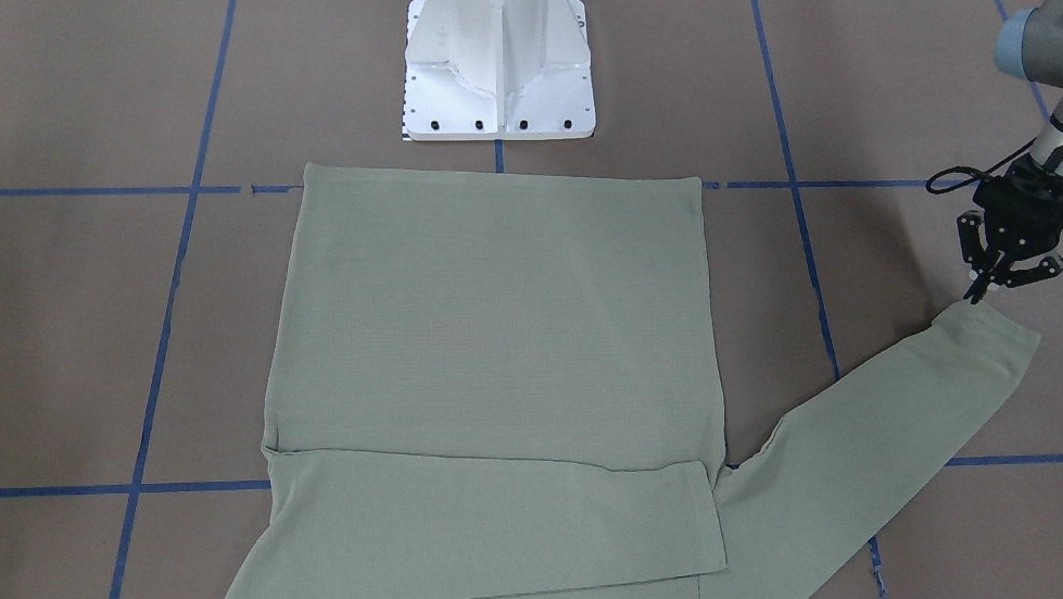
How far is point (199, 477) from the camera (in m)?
0.818
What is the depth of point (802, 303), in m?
0.945
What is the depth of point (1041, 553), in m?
0.821
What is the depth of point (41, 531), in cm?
78.4
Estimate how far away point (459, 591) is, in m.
0.777
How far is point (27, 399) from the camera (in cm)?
84.5
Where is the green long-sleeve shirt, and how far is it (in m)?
(509, 520), 0.808 m
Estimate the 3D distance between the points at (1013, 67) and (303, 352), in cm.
90.1
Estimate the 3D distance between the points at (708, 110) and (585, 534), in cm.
63.5
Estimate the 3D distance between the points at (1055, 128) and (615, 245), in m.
0.485
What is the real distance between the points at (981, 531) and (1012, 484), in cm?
7.2
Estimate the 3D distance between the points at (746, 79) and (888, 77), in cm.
21.6
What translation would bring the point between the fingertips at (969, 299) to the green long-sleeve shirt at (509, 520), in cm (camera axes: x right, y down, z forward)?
-56.4, 25.1, -12.5
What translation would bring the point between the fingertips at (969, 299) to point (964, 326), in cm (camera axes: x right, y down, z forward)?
-0.3, 3.4, 0.4
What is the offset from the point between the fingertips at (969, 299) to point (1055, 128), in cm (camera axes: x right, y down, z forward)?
-0.4, -15.6, -16.8
